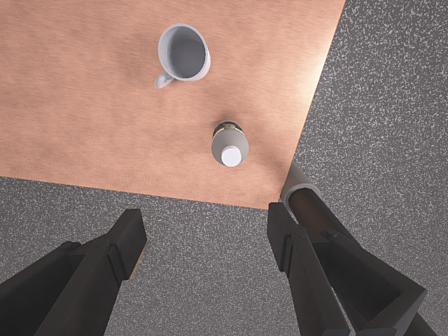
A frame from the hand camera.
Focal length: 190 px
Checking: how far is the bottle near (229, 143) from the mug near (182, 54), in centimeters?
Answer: 19.3 centimeters
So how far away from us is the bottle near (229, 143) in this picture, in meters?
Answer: 0.301 meters
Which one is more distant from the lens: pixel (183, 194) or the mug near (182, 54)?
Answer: pixel (183, 194)
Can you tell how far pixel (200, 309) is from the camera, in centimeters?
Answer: 223.0 centimeters
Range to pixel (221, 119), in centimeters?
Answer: 39.9 centimeters
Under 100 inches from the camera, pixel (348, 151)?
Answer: yes
